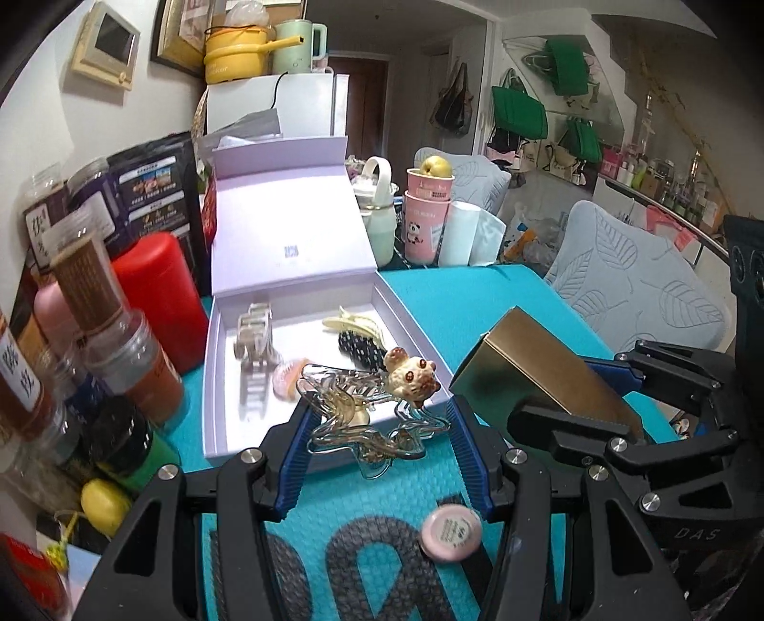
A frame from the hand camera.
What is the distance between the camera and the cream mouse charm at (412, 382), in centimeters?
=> 10.1 cm
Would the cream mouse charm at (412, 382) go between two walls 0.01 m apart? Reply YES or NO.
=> NO
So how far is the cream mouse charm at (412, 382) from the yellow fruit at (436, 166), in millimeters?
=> 450 mm
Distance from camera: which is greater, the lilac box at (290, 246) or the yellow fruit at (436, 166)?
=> the yellow fruit
